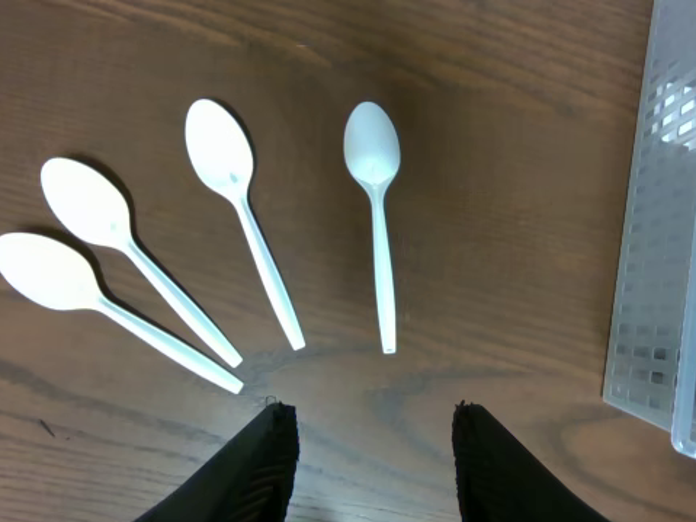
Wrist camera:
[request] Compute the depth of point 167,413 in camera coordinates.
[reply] 0.296 m
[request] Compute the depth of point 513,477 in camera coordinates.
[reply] 0.063 m
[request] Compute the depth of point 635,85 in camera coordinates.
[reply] 0.333 m
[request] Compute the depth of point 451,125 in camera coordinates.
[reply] 0.324 m
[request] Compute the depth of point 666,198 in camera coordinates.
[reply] 0.279 m
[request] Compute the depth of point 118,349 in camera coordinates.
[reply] 0.299 m
